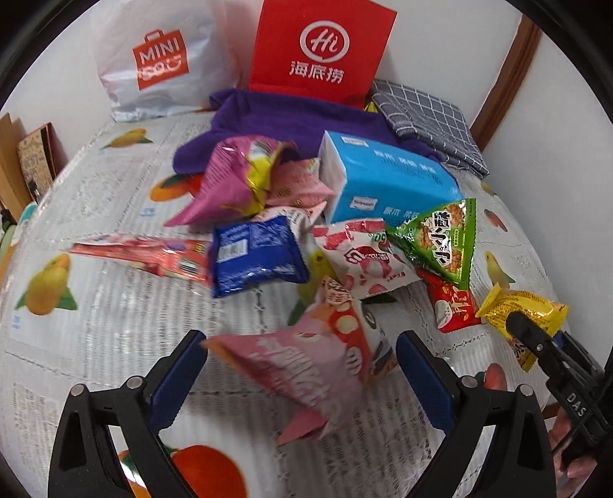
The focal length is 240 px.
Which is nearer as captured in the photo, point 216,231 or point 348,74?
point 216,231

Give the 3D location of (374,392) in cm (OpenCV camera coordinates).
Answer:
(4.7, 8.2, 13.1)

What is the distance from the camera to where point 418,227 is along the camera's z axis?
167 millimetres

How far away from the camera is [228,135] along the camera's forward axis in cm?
20.4

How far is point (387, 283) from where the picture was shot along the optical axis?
164 millimetres

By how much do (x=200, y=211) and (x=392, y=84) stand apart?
0.563 metres

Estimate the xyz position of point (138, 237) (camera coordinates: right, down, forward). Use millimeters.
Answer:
(-112, -19, 132)

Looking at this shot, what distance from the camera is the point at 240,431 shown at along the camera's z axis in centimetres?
10.3

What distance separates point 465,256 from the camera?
0.474 ft

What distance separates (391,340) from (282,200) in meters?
0.134

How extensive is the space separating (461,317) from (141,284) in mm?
241

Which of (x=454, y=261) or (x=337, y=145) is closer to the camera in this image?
(x=454, y=261)

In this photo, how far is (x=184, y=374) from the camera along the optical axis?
0.081 meters

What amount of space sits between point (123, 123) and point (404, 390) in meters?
0.524

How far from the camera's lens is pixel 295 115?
347mm

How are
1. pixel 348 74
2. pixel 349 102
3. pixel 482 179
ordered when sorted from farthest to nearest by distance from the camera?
pixel 482 179, pixel 349 102, pixel 348 74

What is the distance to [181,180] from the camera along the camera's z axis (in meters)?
0.205
